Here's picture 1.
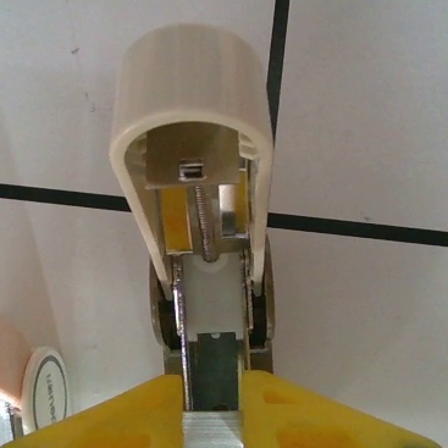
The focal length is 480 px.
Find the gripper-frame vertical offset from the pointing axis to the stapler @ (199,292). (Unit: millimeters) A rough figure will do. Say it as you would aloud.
fourteen millimetres up
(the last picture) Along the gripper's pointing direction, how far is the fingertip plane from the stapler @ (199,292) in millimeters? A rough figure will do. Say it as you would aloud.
seventeen millimetres
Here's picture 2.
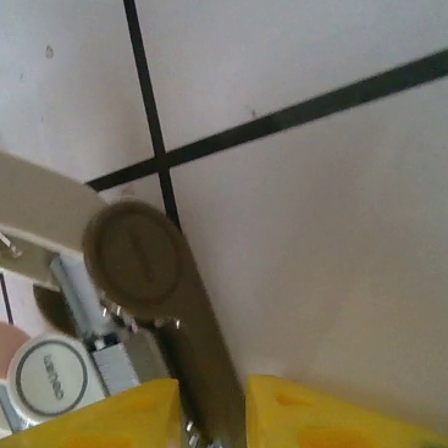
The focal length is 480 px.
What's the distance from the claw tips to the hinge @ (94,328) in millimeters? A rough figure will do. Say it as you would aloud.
twenty-nine millimetres
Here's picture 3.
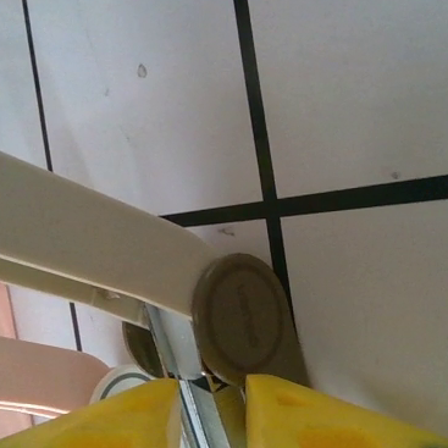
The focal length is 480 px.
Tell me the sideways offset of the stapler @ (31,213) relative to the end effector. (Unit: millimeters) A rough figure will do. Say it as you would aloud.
twenty-eight millimetres left
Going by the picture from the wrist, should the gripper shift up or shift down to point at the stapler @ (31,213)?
up
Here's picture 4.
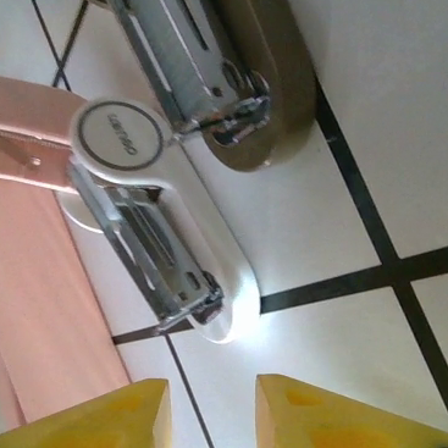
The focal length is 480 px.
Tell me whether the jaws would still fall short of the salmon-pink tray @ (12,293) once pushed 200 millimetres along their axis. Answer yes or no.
no
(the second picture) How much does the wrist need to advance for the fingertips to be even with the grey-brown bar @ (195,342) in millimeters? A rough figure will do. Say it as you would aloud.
twelve millimetres
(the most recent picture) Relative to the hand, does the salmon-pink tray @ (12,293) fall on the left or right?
left
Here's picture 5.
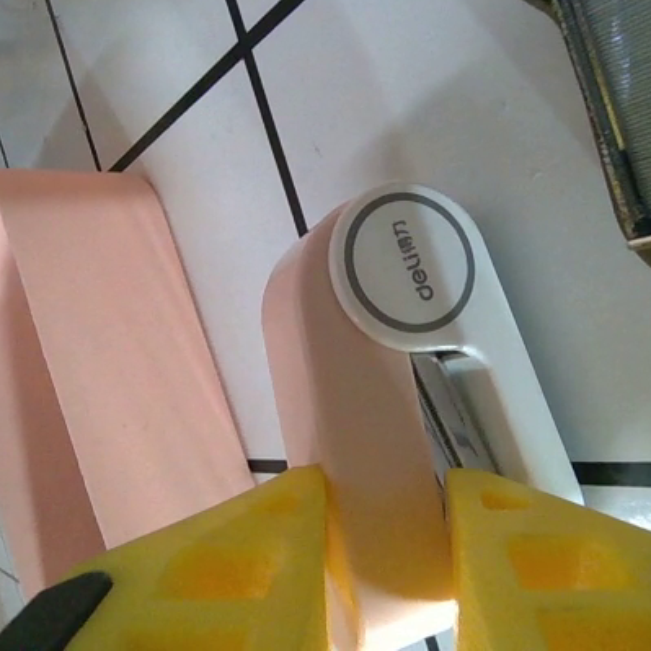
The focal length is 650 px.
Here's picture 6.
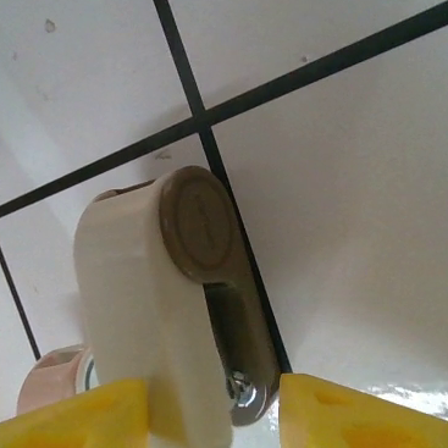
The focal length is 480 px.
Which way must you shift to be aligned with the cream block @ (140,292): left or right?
left
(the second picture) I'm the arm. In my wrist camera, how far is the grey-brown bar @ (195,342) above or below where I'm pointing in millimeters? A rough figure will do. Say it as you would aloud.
four millimetres up
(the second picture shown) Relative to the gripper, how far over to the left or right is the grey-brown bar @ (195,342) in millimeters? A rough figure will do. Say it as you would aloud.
three millimetres left
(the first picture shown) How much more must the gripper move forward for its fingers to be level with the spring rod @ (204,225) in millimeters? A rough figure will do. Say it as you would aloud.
ten millimetres
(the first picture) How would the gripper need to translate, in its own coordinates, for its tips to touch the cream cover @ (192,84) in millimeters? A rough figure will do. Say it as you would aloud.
three millimetres left, then sixty-one millimetres up, then eight millimetres back
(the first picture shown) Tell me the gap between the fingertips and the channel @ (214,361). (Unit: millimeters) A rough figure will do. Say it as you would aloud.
fourteen millimetres
